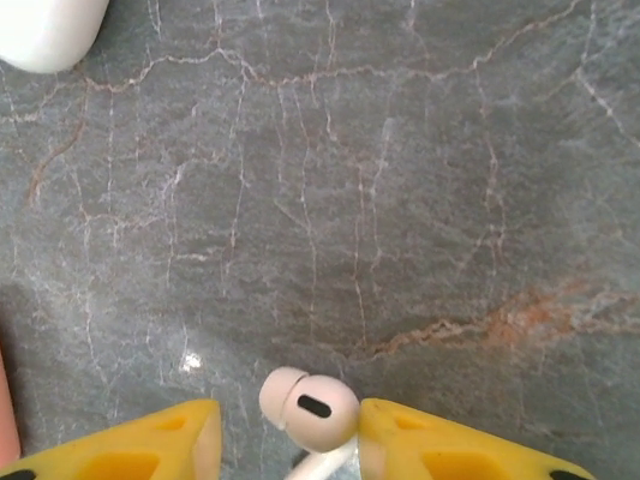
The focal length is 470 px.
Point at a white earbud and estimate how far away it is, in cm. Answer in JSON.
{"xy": [310, 411], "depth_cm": 9.3}
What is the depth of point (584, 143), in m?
0.08
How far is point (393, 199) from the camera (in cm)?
9.3
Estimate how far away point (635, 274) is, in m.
0.08
